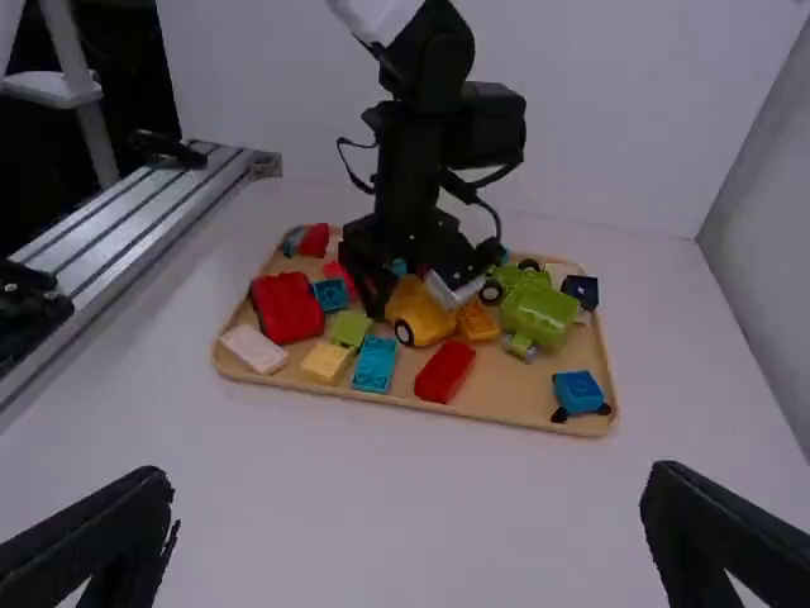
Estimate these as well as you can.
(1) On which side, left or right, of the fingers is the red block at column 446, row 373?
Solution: Right
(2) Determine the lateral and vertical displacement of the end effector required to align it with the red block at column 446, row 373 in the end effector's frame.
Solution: 3.3 cm to the right, then 17.3 cm down
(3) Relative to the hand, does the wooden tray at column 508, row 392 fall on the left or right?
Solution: Right
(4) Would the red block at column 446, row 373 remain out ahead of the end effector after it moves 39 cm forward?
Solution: No
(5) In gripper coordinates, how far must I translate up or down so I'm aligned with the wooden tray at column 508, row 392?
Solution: 19.8 cm down
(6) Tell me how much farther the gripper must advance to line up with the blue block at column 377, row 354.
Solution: 32.6 cm
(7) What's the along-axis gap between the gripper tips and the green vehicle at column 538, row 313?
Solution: 37.5 cm
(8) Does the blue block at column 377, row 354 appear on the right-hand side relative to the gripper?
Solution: No
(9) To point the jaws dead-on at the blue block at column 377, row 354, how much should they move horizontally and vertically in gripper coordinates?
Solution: 2.9 cm to the left, then 16.5 cm down
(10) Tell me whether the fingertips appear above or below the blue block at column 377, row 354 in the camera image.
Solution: Below
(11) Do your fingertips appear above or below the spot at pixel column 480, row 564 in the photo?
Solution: Above
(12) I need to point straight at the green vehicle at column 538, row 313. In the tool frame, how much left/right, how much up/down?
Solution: 12.9 cm to the right, then 14.7 cm down
